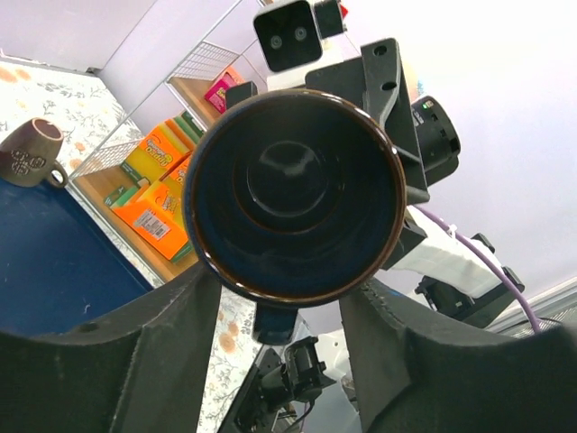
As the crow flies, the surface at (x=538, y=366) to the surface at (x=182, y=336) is 8 centimeters.
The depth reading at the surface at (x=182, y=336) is 10 centimeters.
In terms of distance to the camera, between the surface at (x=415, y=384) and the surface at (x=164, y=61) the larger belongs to the surface at (x=164, y=61).
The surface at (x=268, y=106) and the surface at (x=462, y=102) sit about 74 centimeters from each other.
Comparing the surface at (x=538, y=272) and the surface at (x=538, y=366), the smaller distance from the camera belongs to the surface at (x=538, y=366).
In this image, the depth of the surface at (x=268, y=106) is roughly 10 centimeters.
